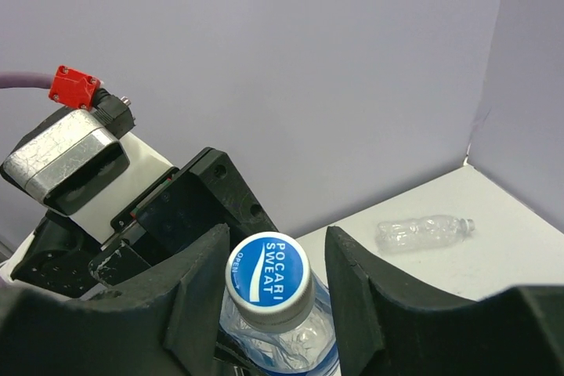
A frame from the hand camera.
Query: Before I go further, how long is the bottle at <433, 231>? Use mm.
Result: around 216 mm
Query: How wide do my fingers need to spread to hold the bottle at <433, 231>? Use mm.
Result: around 74 mm
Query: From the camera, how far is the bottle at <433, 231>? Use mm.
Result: around 792 mm
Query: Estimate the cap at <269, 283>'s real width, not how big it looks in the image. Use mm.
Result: around 29 mm
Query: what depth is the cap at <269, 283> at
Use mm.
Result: around 117 mm
